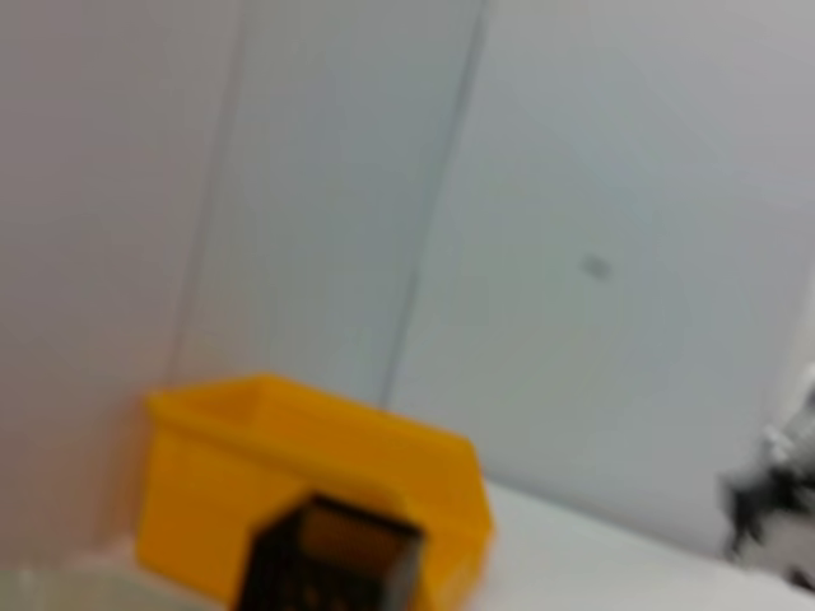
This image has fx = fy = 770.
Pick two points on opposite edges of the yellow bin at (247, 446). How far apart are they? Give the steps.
True size ≈ 23.1 cm
Edges: (147, 486), (486, 498)
Size in pixels = √((486 - 147)² + (498 - 486)²) = 339 px
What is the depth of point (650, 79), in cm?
80.9
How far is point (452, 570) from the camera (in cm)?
47.9
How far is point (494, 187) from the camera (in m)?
0.865
